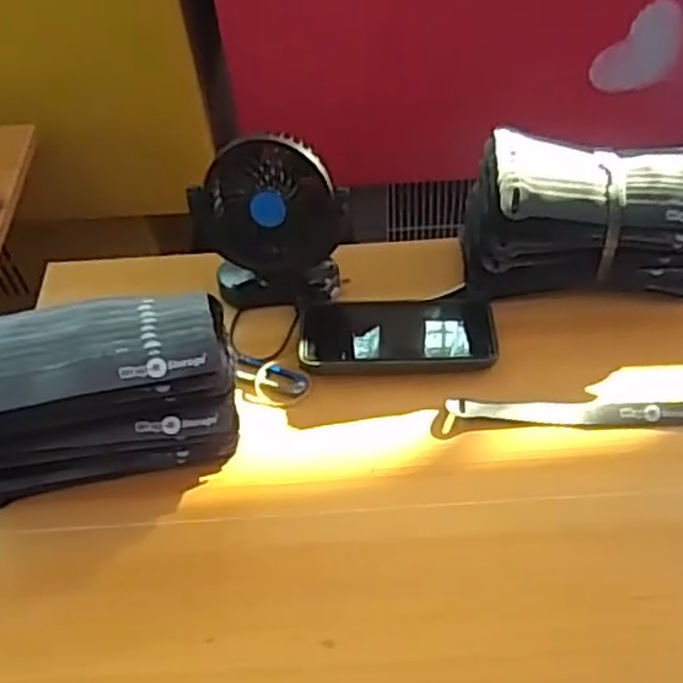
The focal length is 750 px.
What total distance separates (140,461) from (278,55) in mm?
620

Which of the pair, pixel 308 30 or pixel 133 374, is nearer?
pixel 133 374

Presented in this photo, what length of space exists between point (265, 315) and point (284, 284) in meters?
0.032

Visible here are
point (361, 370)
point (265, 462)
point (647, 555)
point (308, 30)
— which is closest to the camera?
point (647, 555)

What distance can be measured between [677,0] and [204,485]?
0.828 meters

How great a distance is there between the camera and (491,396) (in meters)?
0.611

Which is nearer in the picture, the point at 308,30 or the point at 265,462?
the point at 265,462

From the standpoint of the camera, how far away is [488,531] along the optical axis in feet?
1.754

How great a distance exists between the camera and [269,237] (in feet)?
2.204

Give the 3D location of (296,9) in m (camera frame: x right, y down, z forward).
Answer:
(-0.051, -0.376, 0.962)

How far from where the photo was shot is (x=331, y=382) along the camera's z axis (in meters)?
0.622

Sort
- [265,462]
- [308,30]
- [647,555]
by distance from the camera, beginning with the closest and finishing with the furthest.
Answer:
[647,555]
[265,462]
[308,30]

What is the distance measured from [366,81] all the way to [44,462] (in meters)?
0.682

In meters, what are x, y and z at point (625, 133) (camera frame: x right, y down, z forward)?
(0.391, -0.273, 1.077)

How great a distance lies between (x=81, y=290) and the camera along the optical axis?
29.20 inches

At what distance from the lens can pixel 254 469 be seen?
56.8 cm

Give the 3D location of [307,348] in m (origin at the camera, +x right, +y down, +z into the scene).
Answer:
(-0.027, 0.011, 0.627)

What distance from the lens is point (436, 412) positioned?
59.4 cm

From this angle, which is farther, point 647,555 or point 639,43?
point 639,43

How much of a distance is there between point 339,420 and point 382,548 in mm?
114

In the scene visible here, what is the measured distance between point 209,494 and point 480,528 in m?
0.205

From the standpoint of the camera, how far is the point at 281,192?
0.626 meters

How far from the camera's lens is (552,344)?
0.654 m
